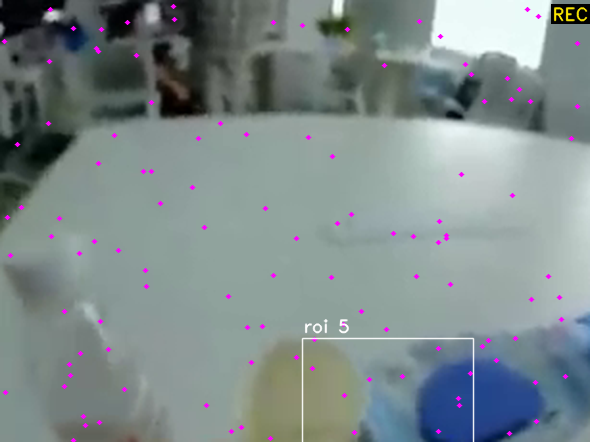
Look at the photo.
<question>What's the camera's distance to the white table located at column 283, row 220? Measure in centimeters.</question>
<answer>Around 50.5 centimetres.</answer>
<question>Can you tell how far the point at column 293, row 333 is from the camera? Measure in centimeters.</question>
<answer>Around 32.9 centimetres.</answer>
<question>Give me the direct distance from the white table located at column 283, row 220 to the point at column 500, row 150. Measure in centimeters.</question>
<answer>Around 68.1 centimetres.</answer>
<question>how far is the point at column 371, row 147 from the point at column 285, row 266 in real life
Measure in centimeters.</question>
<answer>Around 46.0 centimetres.</answer>
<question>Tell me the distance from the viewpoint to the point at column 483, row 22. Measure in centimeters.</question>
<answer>Around 323.6 centimetres.</answer>
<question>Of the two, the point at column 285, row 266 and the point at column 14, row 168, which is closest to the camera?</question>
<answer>The point at column 285, row 266.</answer>
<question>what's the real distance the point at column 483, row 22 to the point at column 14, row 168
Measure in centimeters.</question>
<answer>Around 401.9 centimetres.</answer>
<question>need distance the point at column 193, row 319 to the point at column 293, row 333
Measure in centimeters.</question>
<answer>Around 8.8 centimetres.</answer>
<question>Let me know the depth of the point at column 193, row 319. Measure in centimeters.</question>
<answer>Around 33.9 centimetres.</answer>
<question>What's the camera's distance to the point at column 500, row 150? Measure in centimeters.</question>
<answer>Around 91.2 centimetres.</answer>
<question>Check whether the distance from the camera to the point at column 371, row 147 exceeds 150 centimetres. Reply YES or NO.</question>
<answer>NO.</answer>
